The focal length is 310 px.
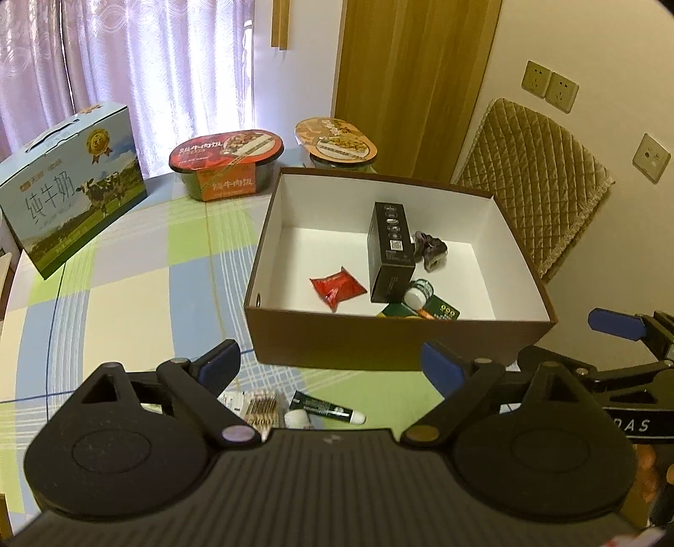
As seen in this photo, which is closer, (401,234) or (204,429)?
(204,429)

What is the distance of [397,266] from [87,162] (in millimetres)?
503

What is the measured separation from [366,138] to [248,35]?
0.965 metres

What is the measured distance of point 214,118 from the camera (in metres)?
1.246

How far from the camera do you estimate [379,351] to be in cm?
31.8

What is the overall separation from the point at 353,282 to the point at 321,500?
384 mm

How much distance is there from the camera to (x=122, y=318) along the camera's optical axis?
36.5 cm

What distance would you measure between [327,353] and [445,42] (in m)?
0.791

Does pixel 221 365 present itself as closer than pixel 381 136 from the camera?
Yes

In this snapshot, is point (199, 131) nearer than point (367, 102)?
No

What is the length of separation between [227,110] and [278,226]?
1085 mm

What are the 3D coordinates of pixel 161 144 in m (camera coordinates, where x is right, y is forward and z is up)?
(-0.787, 1.225, 0.571)

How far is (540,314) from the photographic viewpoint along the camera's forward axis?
313mm

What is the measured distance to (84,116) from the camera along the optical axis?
37.0cm

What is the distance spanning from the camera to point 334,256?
475 mm

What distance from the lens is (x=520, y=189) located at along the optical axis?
0.718 metres

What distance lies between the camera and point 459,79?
2.380 ft

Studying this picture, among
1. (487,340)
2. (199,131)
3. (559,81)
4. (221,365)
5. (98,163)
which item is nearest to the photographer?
(221,365)

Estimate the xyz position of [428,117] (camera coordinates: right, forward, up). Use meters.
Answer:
(0.275, 0.787, 0.426)

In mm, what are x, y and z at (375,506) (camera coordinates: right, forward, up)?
(7, 41, -40)

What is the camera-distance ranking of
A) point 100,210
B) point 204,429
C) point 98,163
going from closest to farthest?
point 204,429
point 98,163
point 100,210

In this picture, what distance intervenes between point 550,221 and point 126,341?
90.7cm

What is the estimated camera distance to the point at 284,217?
19.43 inches
